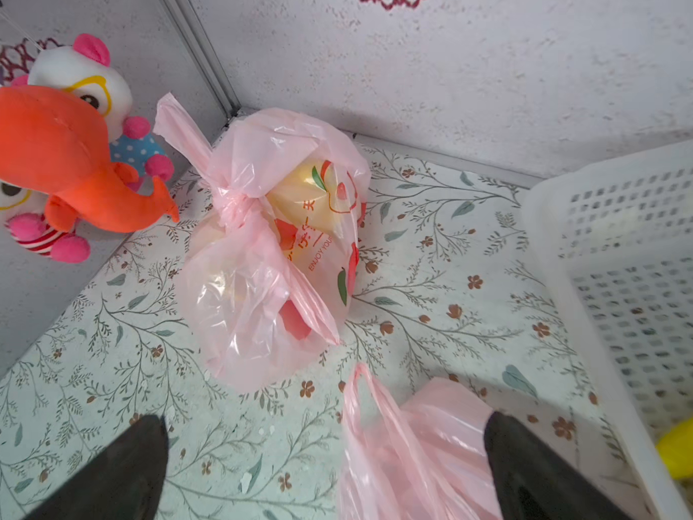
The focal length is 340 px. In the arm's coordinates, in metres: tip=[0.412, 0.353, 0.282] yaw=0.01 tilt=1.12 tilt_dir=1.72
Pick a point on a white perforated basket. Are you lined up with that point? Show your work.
White perforated basket: at (673, 236)
Where the gripper would land if lowered straight down: (408, 488)
Gap right in the picture ≈ 0.283 m
Gap up in the picture ≈ 0.191 m
Picture right, in the arm's axes = (cos(yaw), sin(yaw)) = (cos(0.01), sin(0.01)) = (1.000, 0.010)
Picture up, in the arm's axes = (-sin(yaw), cos(yaw)) = (-0.010, 1.000)
Move = gap right × picture right + gap up × picture up = 0.283 × (1.000, 0.010) + 0.191 × (-0.010, 1.000) = (0.281, 0.194) m
New position = tip + move = (0.412, 0.353) + (0.281, 0.194) = (0.693, 0.547) m
Distance to move = √(0.281² + 0.194²) = 0.341 m
Lined up (within 0.02 m)? 0.341 ≥ 0.02, so no
